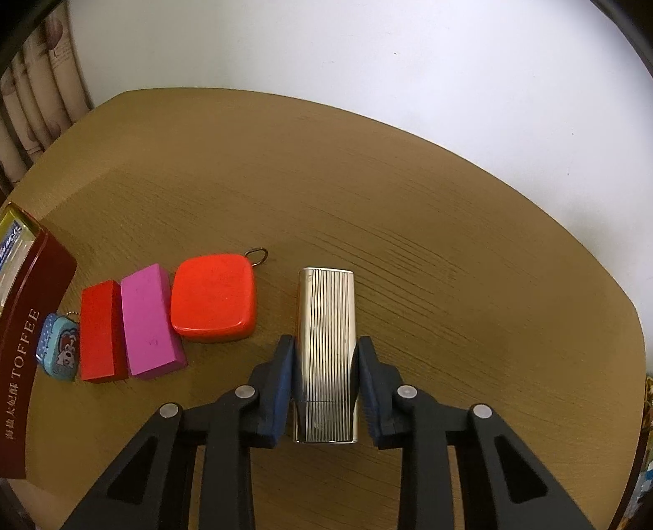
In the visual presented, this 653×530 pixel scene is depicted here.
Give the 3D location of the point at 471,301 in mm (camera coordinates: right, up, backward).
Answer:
(96, -23, -150)

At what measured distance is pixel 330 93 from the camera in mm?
260

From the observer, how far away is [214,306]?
118mm

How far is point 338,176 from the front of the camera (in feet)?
0.646

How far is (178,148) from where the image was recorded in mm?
212

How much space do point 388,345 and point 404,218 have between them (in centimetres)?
9.4

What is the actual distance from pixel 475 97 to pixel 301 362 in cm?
27.8

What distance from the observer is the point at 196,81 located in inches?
12.02

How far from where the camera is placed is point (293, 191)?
185 mm

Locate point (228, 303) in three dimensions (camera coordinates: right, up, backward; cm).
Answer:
(-4.9, -1.9, -12.0)

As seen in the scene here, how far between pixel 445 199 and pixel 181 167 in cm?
23.5

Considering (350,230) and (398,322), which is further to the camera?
(350,230)

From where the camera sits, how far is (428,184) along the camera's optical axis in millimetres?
204

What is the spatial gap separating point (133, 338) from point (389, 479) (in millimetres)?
154

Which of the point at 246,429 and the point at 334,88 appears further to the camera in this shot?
the point at 334,88

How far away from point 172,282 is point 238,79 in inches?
12.47

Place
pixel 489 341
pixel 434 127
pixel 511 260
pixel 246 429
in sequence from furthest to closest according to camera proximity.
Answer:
pixel 434 127 > pixel 511 260 > pixel 489 341 > pixel 246 429

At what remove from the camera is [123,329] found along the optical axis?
0.115 metres

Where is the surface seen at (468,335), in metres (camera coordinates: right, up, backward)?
(0.088, -0.042, -0.138)

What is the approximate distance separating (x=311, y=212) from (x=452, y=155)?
18.0 cm

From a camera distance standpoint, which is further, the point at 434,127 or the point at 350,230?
the point at 434,127

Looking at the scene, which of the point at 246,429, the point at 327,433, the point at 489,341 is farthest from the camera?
the point at 489,341

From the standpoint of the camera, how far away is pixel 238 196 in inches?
7.06
